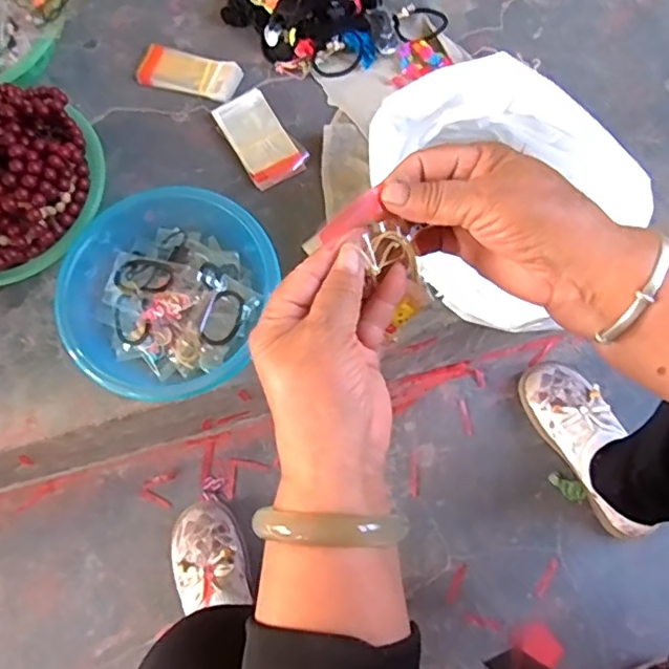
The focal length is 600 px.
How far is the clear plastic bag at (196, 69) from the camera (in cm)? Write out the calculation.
Endpoints: (140, 62), (239, 85)
Physical span ≈ 13.2 cm
Apparent span = √((239 - 140)² + (85 - 62)²) = 102 px
Distance = focal length × physical span / apparent span = 600 × 13.2 / 102 = 77.6 cm
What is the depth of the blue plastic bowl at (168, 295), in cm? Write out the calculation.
Endpoints: (56, 279), (281, 279)
Physical span ≈ 24.3 cm
Apparent span = 281 - 56 = 225 px
Distance = focal length × physical span / apparent span = 600 × 24.3 / 225 = 64.8 cm
